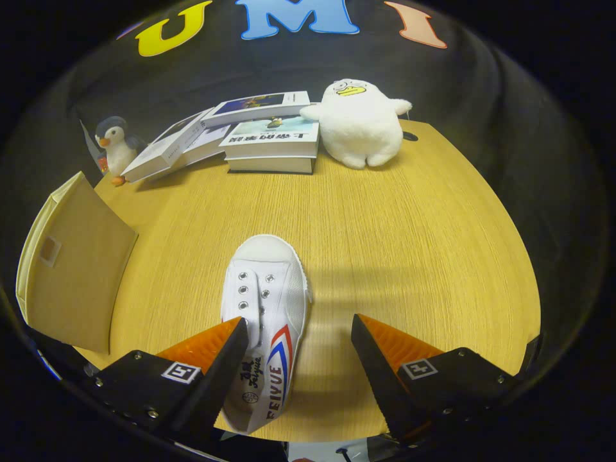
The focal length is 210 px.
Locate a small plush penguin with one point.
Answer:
[114,149]

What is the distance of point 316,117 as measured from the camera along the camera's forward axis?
0.331 meters

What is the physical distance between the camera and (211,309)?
0.218 m

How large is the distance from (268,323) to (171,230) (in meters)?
0.261

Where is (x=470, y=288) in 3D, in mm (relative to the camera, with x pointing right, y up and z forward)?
(207, -80, 199)

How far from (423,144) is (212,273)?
0.527 m

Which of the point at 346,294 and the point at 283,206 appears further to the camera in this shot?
the point at 283,206

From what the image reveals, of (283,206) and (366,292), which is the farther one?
(283,206)

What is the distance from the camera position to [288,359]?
0.146 meters

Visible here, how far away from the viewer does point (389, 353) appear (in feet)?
0.285

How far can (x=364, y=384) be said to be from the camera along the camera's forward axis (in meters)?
0.152

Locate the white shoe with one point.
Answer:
[267,302]

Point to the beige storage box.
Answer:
[74,270]

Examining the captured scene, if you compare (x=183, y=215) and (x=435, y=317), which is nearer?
(x=435, y=317)

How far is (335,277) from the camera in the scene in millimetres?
232

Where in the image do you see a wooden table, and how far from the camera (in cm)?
[395, 231], 26.2 cm

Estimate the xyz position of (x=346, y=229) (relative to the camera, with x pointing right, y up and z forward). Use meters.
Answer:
(0.050, 0.003, 0.272)

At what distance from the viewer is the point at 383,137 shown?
0.295m

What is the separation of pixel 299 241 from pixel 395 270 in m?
0.126

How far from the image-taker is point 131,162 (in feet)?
1.275

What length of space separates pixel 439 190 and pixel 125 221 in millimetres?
628

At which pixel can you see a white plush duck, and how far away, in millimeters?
[360,122], 282 millimeters
